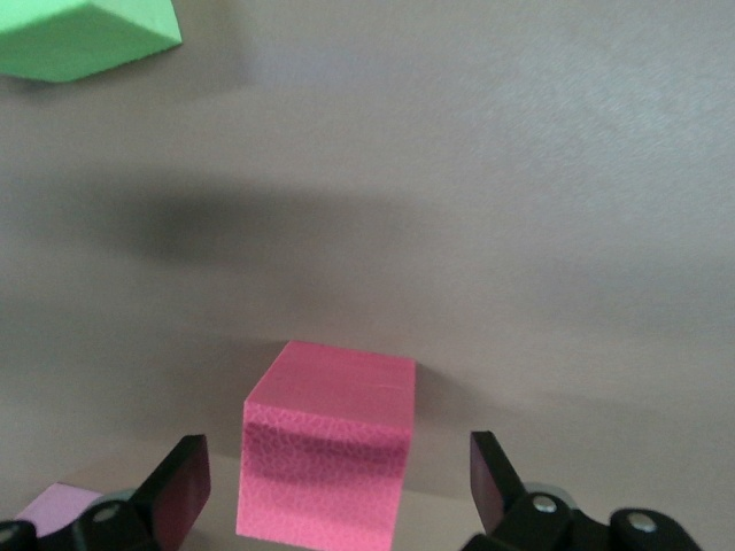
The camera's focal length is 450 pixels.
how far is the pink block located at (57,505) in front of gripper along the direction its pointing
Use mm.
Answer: Something like 70 mm.
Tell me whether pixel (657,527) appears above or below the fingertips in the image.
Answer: Pixel (657,527) appears below the fingertips in the image.
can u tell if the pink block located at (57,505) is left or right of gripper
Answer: That's left.
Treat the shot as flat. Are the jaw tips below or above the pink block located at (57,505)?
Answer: In the shot, the jaw tips are above the pink block located at (57,505).
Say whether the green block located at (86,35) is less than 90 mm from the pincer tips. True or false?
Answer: false
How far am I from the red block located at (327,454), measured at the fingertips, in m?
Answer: About 0.008 m straight-line.
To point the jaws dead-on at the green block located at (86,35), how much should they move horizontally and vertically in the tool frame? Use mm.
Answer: The gripper should go 87 mm to the left and 144 mm up.
